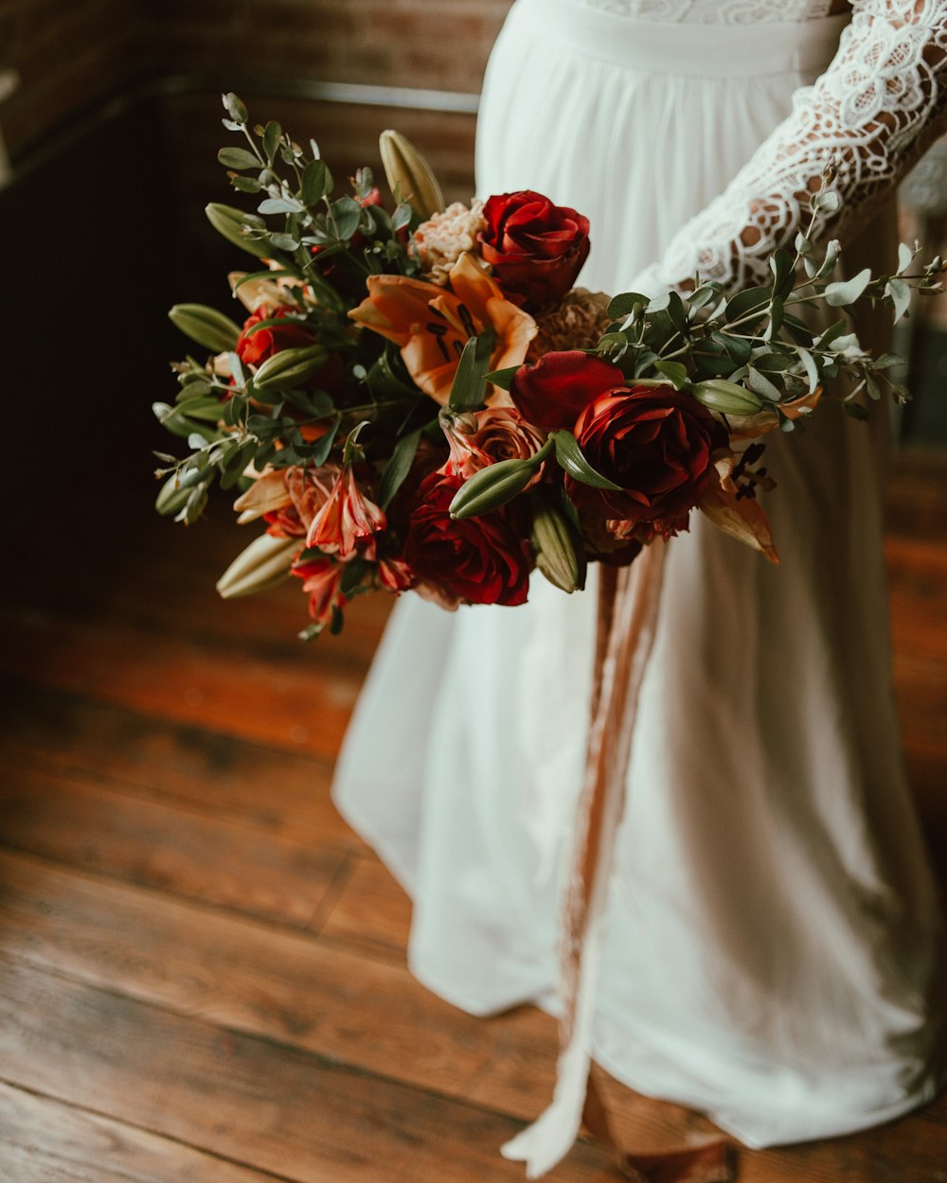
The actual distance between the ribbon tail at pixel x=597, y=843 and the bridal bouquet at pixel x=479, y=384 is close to 49.0 cm.
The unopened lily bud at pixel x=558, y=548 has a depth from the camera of 107.0 cm.
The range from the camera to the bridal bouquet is 107.3 cm.
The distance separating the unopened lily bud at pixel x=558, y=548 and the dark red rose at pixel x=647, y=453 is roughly 9.7 cm.
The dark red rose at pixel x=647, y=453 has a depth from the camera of 100.2 cm.
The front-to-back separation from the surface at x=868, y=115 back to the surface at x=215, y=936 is 66.0 cm.
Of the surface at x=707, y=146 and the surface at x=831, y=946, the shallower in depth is the surface at x=707, y=146.
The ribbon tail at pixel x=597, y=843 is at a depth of 143.0 cm.
